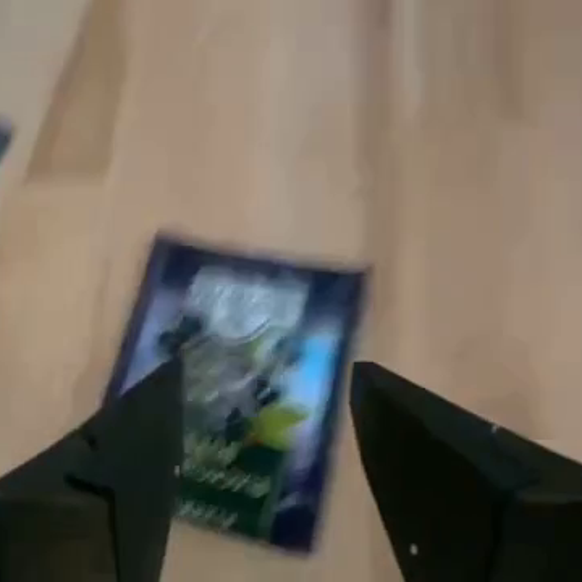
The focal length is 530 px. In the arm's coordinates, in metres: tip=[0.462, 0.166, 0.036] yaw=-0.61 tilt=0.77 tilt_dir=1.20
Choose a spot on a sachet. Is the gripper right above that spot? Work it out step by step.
Sachet: pixel (243, 396)
Spot straight below the gripper: (292, 407)
Error right in the image ≈ -0.013 m
Error up in the image ≈ 0.003 m
Image right, in the arm's axes = (cos(yaw), sin(yaw)) = (cos(-0.61), sin(-0.61)) = (0.820, -0.573)
Image up, in the arm's axes = (-sin(yaw), cos(yaw)) = (0.573, 0.820)
Move = error right · image right + error up · image up = -0.013 · (0.820, -0.573) + 0.003 · (0.573, 0.820) = (-0.009, 0.010) m
Target = tip + move = (0.462, 0.166) + (-0.009, 0.010) = (0.453, 0.176) m
Distance to move = √((-0.009)² + 0.010²) = 0.013 m
Lined up (within 0.02 m)? 0.013 < 0.02, so yes
